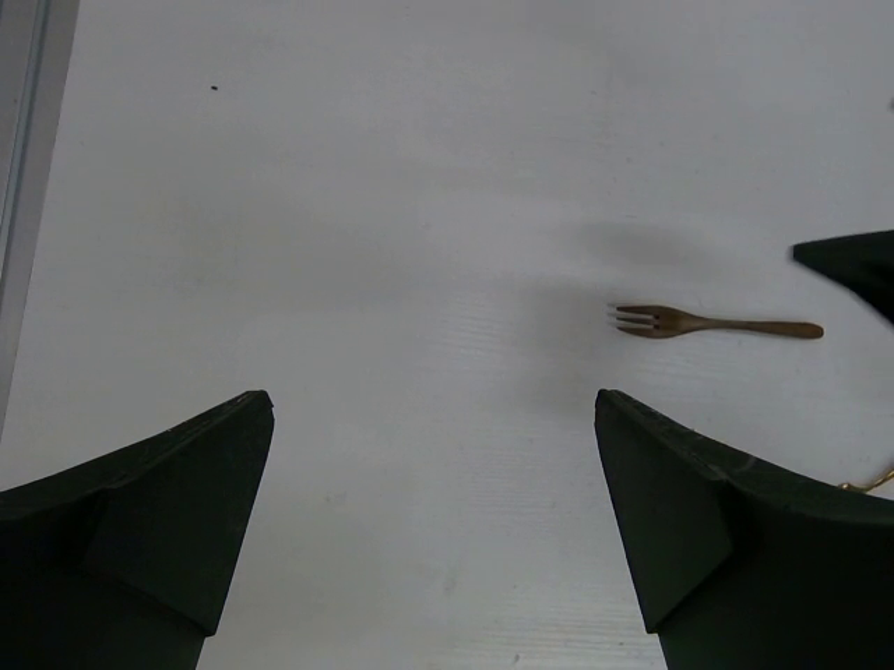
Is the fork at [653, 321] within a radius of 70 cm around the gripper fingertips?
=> Yes
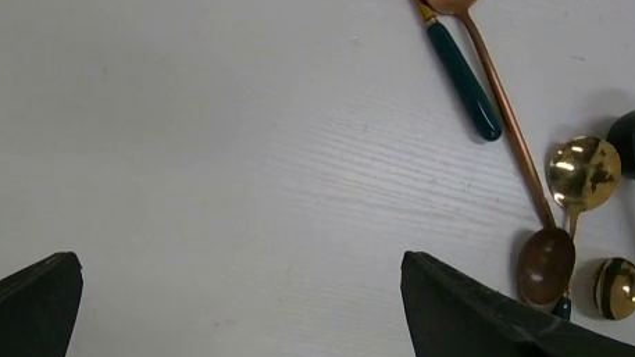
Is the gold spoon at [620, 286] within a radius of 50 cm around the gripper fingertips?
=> Yes
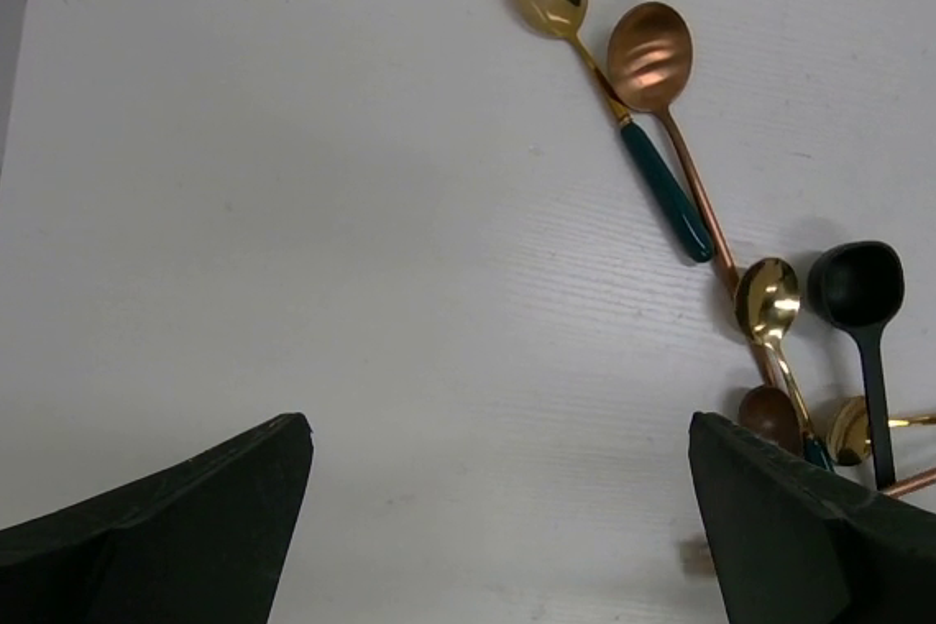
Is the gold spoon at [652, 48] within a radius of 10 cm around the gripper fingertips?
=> No
